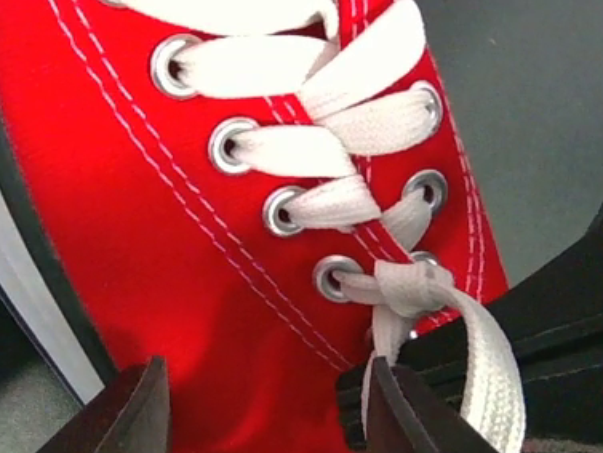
I'd like the distance from the camera to the red canvas at (231, 319). Use a full sentence.
The distance from the camera to the red canvas at (231, 319) is 0.11 metres.

